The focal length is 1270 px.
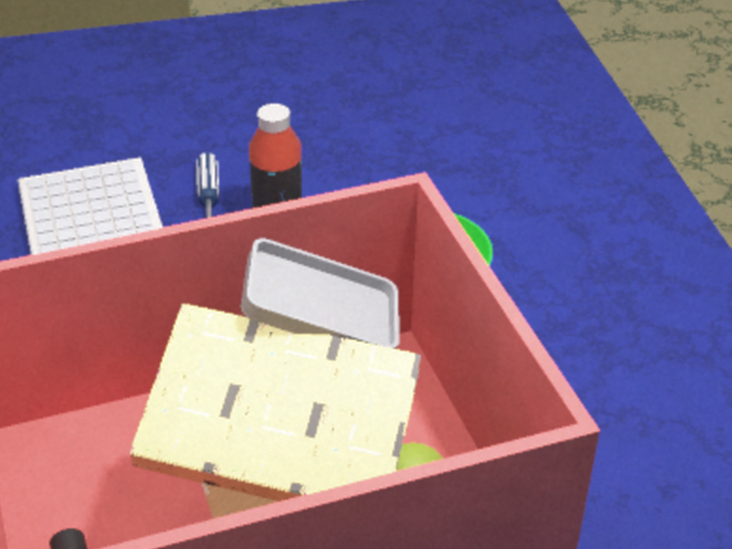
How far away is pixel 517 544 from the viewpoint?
890 mm

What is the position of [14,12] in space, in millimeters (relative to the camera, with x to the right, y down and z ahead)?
(-743, -555, 2632)

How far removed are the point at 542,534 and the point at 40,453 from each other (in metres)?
0.414

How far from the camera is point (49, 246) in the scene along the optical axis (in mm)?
1211

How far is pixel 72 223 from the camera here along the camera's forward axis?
1243 mm

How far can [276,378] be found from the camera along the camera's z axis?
0.911 metres

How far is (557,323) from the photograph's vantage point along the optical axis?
1166 millimetres

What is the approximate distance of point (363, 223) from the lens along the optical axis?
3.440 ft

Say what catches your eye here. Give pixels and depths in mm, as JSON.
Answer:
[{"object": "tray", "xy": [317, 297], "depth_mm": 972}, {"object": "book", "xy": [272, 408], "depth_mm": 899}, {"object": "screwdriver", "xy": [208, 182], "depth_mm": 1287}, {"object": "bottle", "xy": [274, 159], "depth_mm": 1203}]

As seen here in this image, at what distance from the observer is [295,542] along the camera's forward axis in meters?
0.803

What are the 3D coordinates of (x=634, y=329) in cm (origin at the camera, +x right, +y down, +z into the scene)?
(24.1, 4.9, 116.2)

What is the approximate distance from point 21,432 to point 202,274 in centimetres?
20.6

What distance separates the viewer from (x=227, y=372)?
913 mm

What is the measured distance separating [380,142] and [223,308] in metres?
0.392

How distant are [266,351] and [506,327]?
6.86 inches
